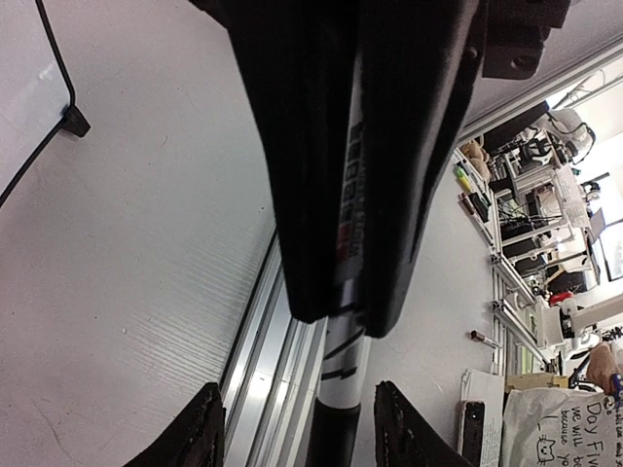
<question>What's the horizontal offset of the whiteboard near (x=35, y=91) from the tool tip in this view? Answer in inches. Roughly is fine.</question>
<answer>Left 8 in.</answer>
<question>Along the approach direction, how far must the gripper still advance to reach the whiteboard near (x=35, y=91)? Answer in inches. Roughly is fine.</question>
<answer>6 in.</answer>
